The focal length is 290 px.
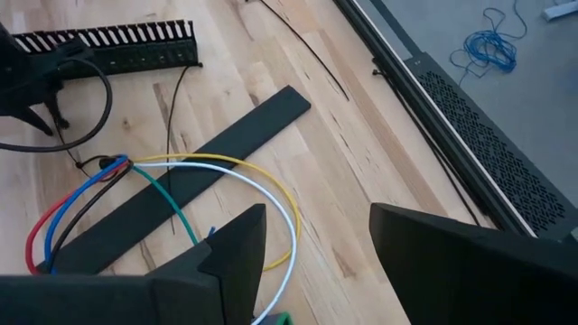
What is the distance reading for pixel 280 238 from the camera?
0.362 meters

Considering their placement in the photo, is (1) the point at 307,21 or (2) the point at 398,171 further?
(1) the point at 307,21

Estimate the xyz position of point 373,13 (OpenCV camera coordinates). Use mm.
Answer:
(517, -933, 1799)

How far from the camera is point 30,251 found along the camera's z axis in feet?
1.096

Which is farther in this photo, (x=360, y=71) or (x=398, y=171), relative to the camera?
(x=360, y=71)

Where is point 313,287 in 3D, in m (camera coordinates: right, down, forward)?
(0.028, 0.144, 0.340)

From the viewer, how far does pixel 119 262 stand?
338 mm

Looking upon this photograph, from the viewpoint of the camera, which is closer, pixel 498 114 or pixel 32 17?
pixel 32 17

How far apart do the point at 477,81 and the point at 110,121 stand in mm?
1812

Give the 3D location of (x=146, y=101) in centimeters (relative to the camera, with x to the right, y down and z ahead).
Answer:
(-21.5, -9.4, 43.5)

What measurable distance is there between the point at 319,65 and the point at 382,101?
0.395ft

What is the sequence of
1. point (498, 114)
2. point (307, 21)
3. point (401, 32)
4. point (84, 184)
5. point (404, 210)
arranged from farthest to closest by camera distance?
point (401, 32) → point (498, 114) → point (307, 21) → point (84, 184) → point (404, 210)

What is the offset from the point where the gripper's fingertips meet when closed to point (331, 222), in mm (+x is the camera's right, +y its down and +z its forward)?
(43, 56, 266)

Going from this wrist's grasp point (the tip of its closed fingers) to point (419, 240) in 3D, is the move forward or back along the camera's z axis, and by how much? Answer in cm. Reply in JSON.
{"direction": "back", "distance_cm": 3.4}

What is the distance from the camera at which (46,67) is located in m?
0.331

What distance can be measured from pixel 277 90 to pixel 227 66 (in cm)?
9.5

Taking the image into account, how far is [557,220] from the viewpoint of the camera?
679 mm

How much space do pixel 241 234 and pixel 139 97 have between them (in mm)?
437

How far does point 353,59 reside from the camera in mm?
498

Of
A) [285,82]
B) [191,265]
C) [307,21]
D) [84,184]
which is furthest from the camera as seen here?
[307,21]

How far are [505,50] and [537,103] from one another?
388mm

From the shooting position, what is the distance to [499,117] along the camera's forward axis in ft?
4.986

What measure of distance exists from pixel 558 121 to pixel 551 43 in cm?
60.1

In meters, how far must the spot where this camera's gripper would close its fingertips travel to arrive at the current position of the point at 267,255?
0.263

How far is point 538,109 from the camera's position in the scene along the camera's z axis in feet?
5.112

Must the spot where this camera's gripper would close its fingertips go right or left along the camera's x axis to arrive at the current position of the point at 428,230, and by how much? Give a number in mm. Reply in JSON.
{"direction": "right", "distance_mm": 24}

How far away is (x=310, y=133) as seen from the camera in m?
0.430
